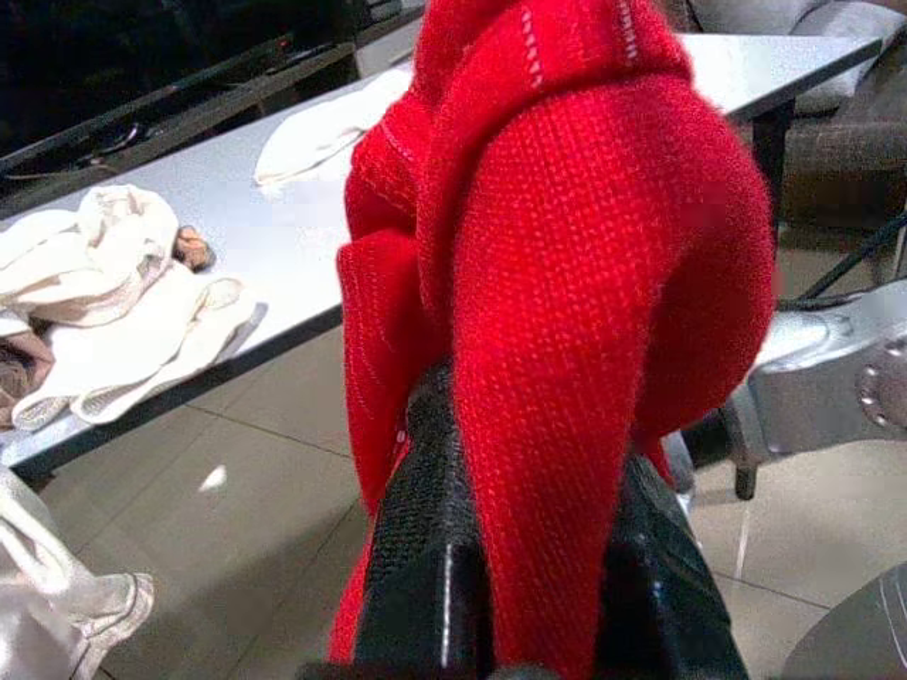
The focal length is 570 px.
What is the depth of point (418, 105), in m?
0.08
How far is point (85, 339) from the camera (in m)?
0.42
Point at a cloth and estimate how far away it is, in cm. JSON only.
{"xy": [64, 615], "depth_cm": 33.5}
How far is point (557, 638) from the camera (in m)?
0.06
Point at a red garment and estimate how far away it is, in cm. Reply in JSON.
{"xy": [559, 216], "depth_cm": 5.0}
